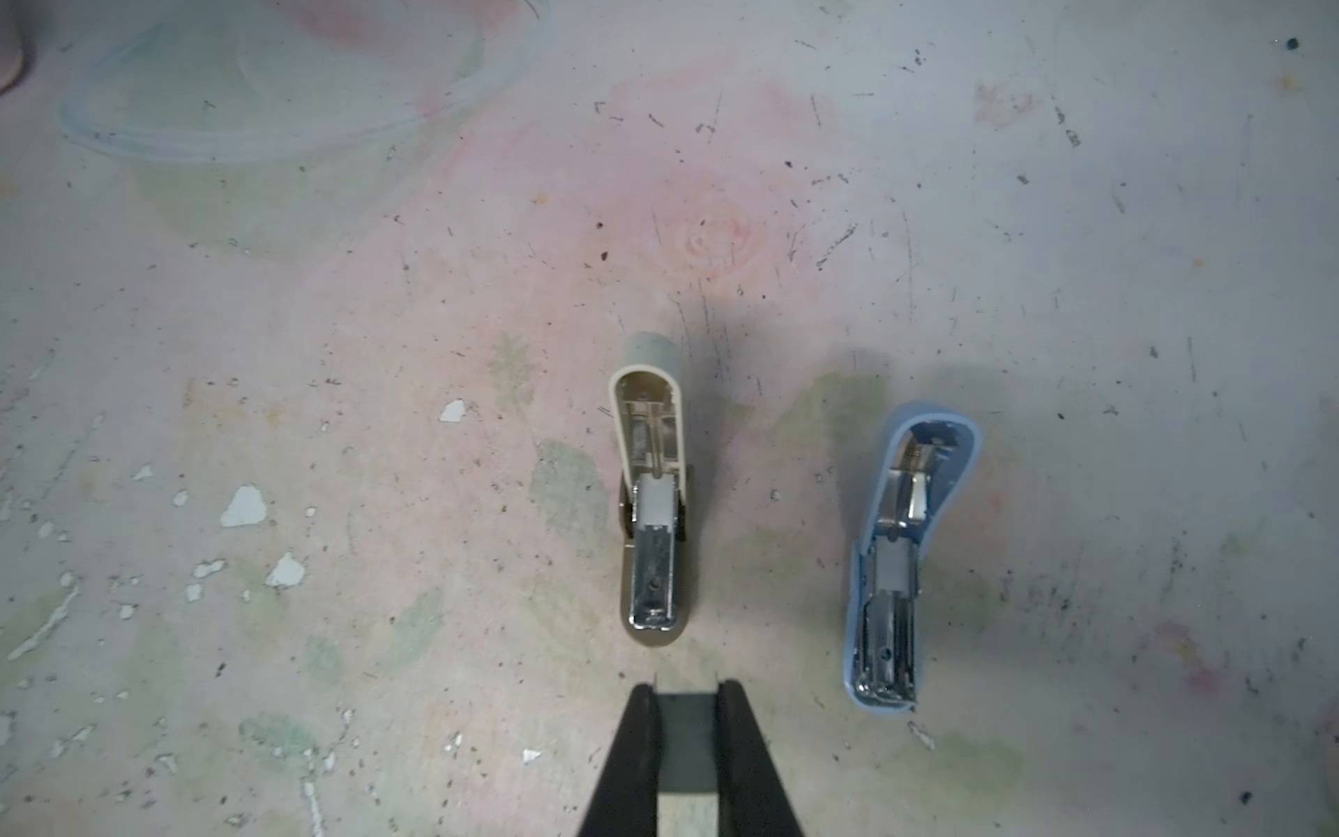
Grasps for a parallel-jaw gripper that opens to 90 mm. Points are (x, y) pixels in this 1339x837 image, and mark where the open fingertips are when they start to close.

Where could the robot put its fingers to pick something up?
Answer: [[824, 564], [944, 575]]

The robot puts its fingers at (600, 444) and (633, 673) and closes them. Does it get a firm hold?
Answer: No

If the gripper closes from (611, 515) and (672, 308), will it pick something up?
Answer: Yes

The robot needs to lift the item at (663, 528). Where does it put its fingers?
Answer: [[596, 411], [715, 432]]

